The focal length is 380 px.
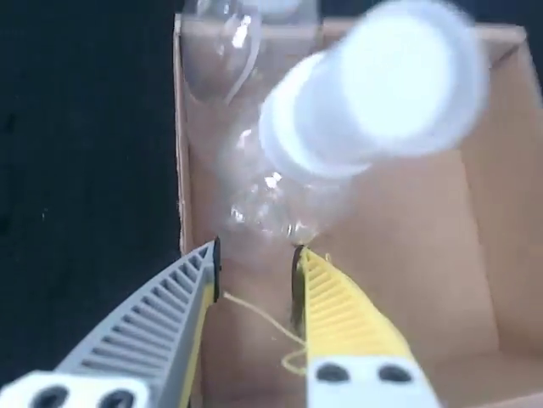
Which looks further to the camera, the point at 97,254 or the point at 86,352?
the point at 97,254

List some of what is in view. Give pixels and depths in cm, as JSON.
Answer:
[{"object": "cardboard box", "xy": [407, 281], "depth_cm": 19.5}]

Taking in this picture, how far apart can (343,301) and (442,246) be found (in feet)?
0.399

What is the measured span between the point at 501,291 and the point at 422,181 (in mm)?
66

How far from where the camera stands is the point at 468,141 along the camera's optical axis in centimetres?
21.1

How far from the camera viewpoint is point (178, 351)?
0.289ft

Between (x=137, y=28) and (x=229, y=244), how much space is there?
0.417ft

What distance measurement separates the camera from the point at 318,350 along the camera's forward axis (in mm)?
88

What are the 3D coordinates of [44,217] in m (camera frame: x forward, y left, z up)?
(0.179, 0.100, -0.009)

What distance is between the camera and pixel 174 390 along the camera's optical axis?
0.083 m

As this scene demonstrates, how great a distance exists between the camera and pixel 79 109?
194 millimetres

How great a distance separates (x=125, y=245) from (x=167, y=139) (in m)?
0.056

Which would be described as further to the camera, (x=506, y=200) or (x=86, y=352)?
(x=506, y=200)

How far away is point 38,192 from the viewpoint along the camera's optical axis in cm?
18.1

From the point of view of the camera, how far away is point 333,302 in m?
0.105

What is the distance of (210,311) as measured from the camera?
17.9 centimetres

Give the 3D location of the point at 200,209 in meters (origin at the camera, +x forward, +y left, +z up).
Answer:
(0.187, 0.029, -0.005)

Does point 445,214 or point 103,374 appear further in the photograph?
point 445,214
